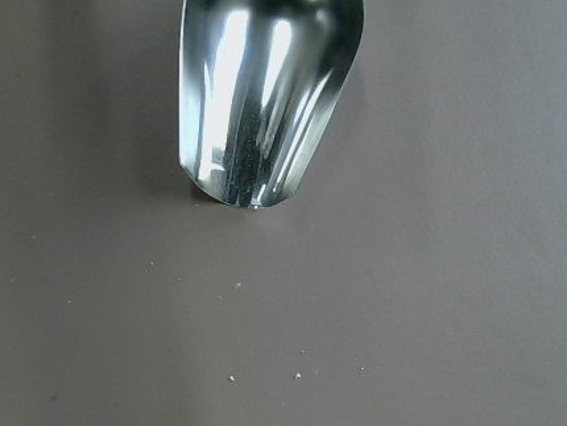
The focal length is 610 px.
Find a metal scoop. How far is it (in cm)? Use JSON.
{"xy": [269, 44], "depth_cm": 33.6}
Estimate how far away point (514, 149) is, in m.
0.360
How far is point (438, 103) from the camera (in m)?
0.360
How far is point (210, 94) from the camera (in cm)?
33.7
